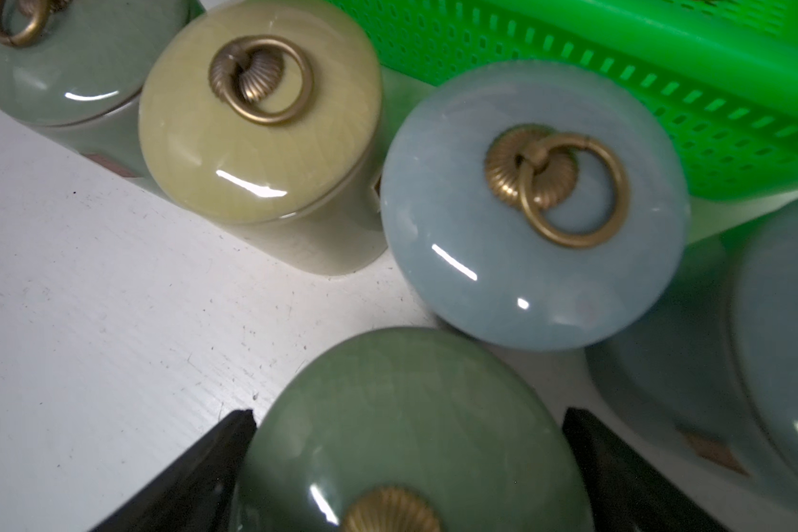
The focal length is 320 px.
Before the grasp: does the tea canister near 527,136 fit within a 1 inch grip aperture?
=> no
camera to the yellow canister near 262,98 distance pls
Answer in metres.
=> The camera is 0.090 metres from the yellow canister near 262,98.
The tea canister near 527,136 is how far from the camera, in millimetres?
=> The tea canister near 527,136 sits about 78 millimetres away.
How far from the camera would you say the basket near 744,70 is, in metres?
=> The depth is 0.091 metres.
